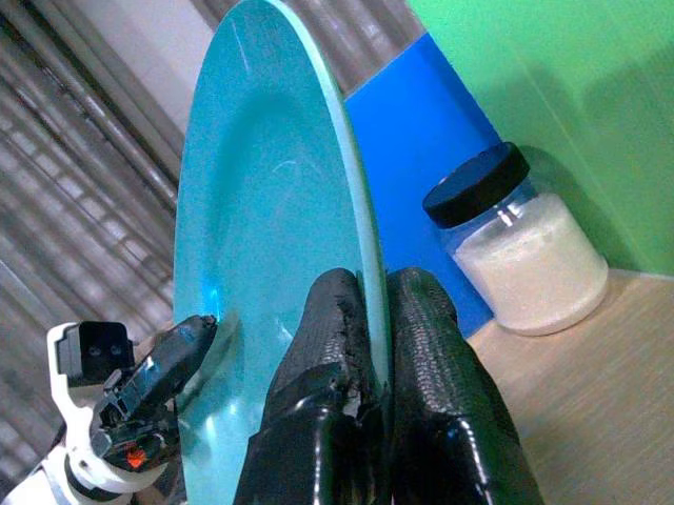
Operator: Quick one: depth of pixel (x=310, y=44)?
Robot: Around 3.8 inches
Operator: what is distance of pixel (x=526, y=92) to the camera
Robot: Around 13.0 inches
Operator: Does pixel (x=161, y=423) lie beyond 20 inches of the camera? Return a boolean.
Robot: False
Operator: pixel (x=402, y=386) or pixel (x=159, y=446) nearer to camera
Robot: Pixel (x=402, y=386)
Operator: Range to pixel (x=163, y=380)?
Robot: Around 9.0 inches
